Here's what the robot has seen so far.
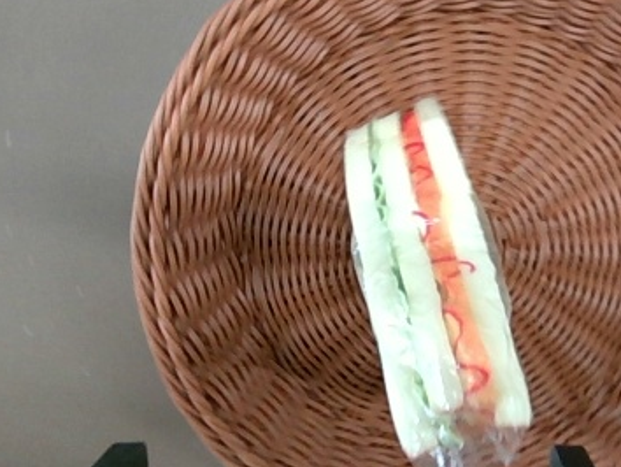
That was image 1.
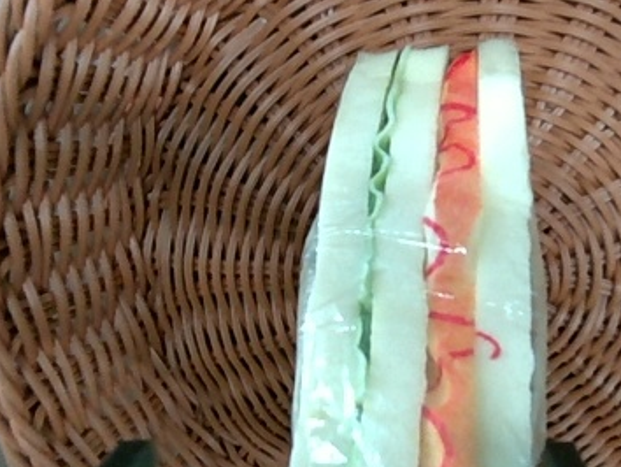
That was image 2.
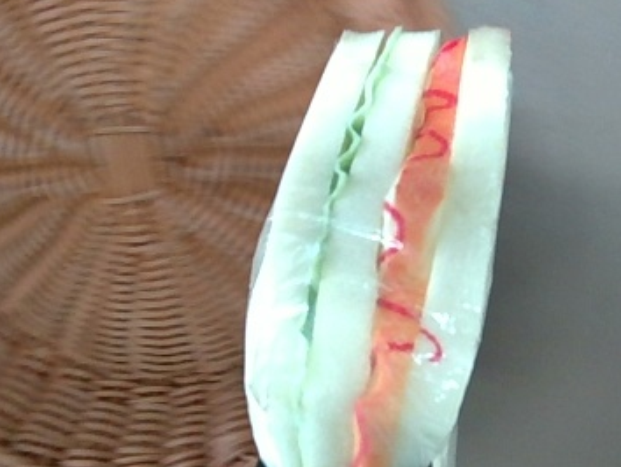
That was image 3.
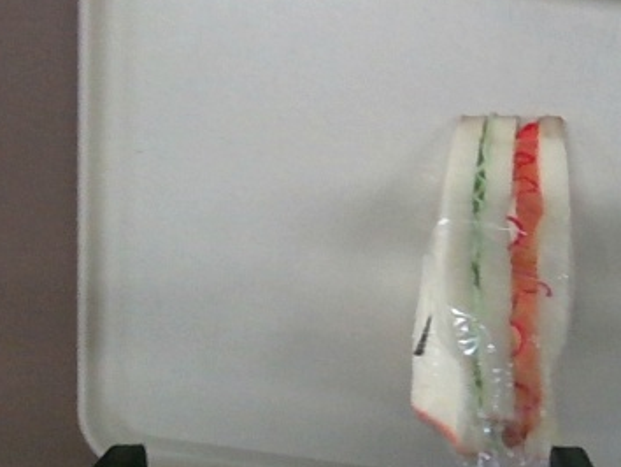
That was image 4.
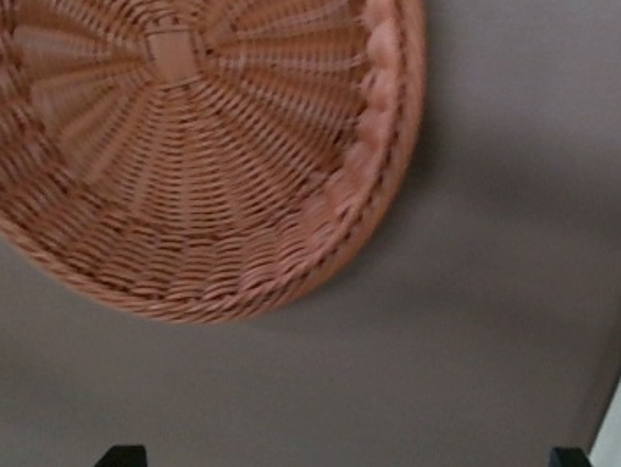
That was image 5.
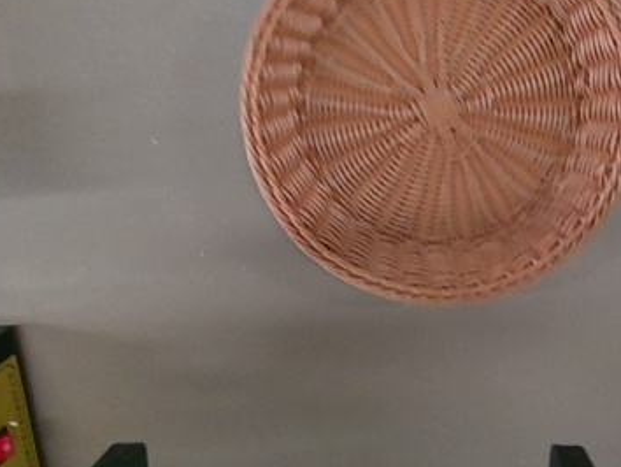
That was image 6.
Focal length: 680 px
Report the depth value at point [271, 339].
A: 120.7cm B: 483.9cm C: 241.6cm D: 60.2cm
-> D
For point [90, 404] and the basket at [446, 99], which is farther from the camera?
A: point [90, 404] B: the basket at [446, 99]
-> A
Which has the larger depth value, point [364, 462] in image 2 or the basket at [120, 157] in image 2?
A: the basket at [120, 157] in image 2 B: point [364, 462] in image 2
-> A
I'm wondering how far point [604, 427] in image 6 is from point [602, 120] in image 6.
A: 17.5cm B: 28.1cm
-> B
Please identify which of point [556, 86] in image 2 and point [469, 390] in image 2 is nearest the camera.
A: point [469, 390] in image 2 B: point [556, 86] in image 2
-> A
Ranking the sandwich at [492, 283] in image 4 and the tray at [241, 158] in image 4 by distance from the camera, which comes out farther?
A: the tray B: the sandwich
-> A
